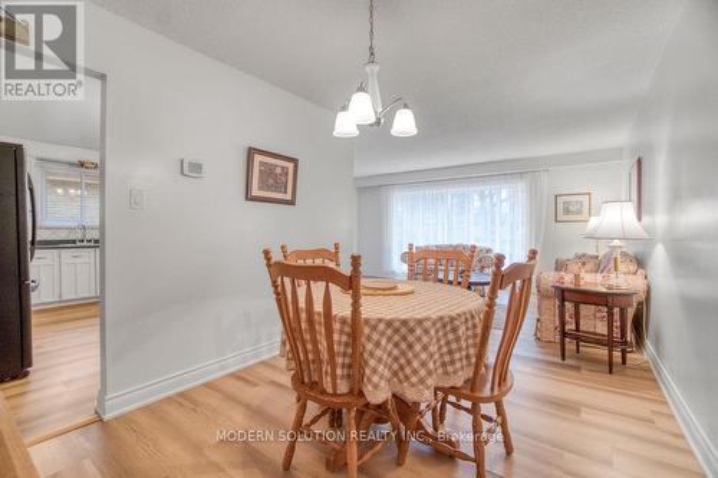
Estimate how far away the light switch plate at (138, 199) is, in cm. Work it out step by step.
Endpoints: (137, 187), (137, 209)
Real size ≈ 13.4 cm
Size in the image = 209 - 187 = 22 px
Focal length ≈ 340 px
Distance from the camera = focal length * real size / size in the image = 340 * 13.4 / 22 = 207.1 cm
